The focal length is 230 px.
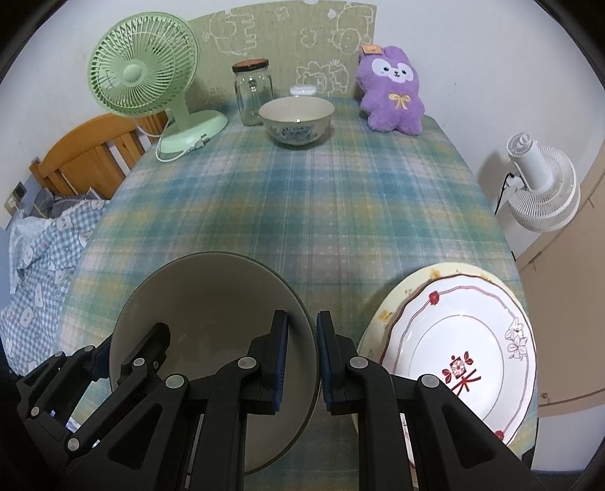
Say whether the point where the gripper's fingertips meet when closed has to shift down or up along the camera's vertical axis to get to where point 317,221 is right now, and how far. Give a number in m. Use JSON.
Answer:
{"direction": "up", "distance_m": 0.081}

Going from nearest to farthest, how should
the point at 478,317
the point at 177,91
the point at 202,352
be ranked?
the point at 202,352
the point at 478,317
the point at 177,91

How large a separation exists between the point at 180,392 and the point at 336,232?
0.237 meters

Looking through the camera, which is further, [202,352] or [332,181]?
[332,181]

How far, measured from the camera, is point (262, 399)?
0.063m

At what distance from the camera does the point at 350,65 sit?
0.391m

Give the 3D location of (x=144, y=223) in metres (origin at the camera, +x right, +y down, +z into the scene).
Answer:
(-0.241, -0.054, 0.298)

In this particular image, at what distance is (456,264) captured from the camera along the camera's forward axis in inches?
7.51

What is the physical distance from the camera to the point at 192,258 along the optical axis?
13.2 cm

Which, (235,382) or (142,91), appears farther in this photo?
(142,91)

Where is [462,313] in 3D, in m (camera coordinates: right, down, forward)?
(0.150, 0.051, 0.176)

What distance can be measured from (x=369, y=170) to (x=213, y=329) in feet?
0.998

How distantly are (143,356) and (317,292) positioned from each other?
169 mm

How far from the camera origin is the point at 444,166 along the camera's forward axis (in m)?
0.338

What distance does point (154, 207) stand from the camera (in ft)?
1.031

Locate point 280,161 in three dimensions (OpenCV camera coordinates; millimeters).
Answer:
(-33, -153, 346)

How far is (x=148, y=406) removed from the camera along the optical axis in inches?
1.95

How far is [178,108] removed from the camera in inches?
14.44

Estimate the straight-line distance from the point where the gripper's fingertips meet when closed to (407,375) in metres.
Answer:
0.103

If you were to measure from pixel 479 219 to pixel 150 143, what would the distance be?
861 mm

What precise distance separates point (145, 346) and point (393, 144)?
452 mm

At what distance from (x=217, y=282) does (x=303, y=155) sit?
0.938 ft

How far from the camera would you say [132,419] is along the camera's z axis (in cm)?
4.3

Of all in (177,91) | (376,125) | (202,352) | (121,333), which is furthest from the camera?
(376,125)

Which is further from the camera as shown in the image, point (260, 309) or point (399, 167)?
point (399, 167)

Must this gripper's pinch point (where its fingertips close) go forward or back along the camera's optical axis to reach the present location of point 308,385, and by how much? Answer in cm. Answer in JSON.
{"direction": "back", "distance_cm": 3.8}

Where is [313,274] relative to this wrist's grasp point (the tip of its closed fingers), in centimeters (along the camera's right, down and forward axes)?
(1.2, -2.0, 11.4)
